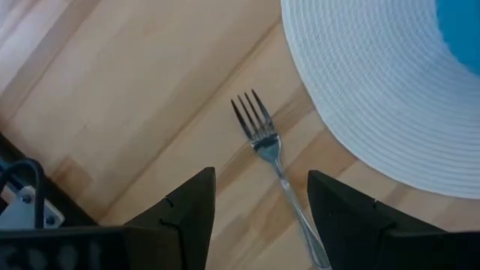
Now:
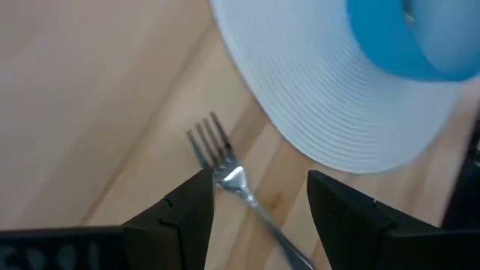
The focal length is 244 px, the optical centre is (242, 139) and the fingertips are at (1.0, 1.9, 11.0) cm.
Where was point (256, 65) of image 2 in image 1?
[310, 56]
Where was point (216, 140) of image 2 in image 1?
[258, 116]
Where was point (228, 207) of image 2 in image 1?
[260, 173]
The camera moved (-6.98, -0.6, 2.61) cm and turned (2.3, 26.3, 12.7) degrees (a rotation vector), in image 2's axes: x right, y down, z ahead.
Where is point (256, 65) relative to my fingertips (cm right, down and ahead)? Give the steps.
Match in image 1: (310, 56)
Lens distortion: small
Without the rotation = (310, 56) rotated by (-2.3, -26.3, -12.7) degrees = (178, 67)
Parallax in x = 178 - 256 = -78 px
Pixels from centre = 178 - 242 = -64 px
Depth = (focal length * move right - pixels from centre * move ahead) / parallax = (244 * (-6.98) - (-64) * 2.61) / (-78) = (-1703.12 - (-167.04)) / (-78) = -1536.08 / (-78) = 19.7 cm
Right of the camera = (x - centre x) * depth / focal length = (256 - 242) * 19.7 / 244 = 1.1 cm
Down from the camera = (y - centre y) * depth / focal length = (65 - 139) * 19.7 / 244 = -6.0 cm
From the fingertips = (right, down, depth) - fingertips = (1.1, -6.0, 19.7) - (1.0, 1.9, 11.0) = (0.1, -7.9, 8.7) cm
Would closing now pinch that exact spot? no
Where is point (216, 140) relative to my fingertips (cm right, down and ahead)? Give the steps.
Match in image 1: (258, 116)
Lens distortion: small
Without the rotation = (258, 116) rotated by (-2.3, -26.3, -12.7) degrees = (137, 134)
Parallax in x = 137 - 216 = -79 px
Pixels from centre = 137 - 242 = -105 px
Depth = (focal length * move right - pixels from centre * move ahead) / parallax = (244 * (-6.98) - (-105) * 2.61) / (-79) = (-1703.12 - (-274.05)) / (-79) = -1429.07 / (-79) = 18.1 cm
Right of the camera = (x - centre x) * depth / focal length = (216 - 242) * 18.1 / 244 = -1.9 cm
Down from the camera = (y - centre y) * depth / focal length = (140 - 139) * 18.1 / 244 = 0.1 cm
From the fingertips = (right, down, depth) - fingertips = (-1.9, 0.1, 18.1) - (1.0, 1.9, 11.0) = (-2.9, -1.8, 7.1) cm
Would closing now pinch that exact spot? no
